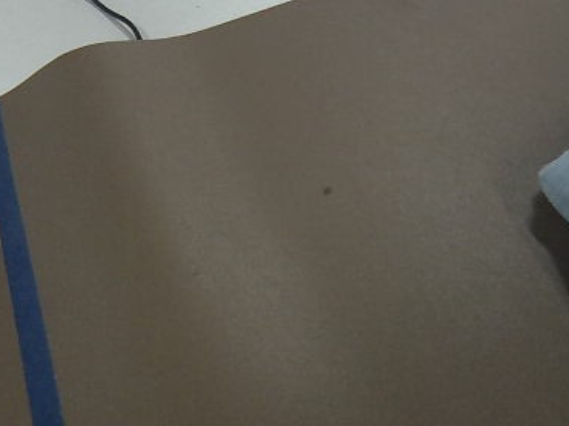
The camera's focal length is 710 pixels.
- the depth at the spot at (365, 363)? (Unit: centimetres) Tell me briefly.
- The spot at (365, 363) lies at roughly 23.4 centimetres from the camera.
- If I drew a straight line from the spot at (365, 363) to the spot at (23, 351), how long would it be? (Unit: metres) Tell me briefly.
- The distance of the spot at (365, 363) from the spot at (23, 351) is about 0.119 metres.
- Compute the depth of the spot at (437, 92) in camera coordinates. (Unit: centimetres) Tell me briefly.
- In this image, the depth of the spot at (437, 92) is roughly 30.5 centimetres.
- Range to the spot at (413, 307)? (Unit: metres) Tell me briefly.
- Seen from the camera, the spot at (413, 307) lies at a depth of 0.245 metres.
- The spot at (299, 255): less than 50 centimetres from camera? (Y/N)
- Y
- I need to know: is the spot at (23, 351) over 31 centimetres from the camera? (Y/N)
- N
